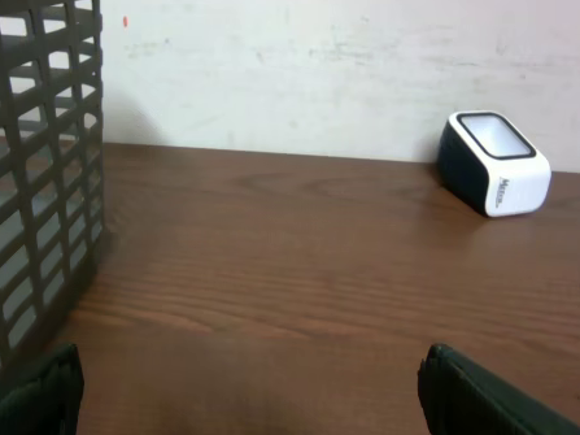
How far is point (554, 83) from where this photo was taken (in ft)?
1.928

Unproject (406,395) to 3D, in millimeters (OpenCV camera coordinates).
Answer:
(77, 119, 290)

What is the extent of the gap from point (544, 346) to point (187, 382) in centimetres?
27.1

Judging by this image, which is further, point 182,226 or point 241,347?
point 182,226

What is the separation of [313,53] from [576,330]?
1.336ft

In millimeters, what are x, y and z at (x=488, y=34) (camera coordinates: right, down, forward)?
(245, -228, 548)

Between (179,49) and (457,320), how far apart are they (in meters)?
0.450

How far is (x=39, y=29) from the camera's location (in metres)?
0.198

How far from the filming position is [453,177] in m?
0.545

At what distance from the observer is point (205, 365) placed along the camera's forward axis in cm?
29.1

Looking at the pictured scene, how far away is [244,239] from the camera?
1.395 ft

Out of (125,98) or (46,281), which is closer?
(46,281)

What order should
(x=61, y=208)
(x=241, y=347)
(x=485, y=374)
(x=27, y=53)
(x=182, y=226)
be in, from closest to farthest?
(x=485, y=374) < (x=27, y=53) < (x=61, y=208) < (x=241, y=347) < (x=182, y=226)

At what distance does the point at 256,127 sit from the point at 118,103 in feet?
0.646

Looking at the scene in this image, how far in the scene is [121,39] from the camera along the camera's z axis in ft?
1.732

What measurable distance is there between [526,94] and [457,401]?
61.7 cm

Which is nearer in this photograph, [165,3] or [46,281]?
[46,281]

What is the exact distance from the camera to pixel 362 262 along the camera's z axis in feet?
1.353

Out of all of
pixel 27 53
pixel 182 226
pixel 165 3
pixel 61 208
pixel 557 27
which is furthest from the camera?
pixel 557 27

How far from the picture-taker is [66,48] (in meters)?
0.227

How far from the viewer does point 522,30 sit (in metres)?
0.549

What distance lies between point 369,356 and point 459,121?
33.7 centimetres

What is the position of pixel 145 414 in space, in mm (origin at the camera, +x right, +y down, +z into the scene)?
(-90, 123, 254)
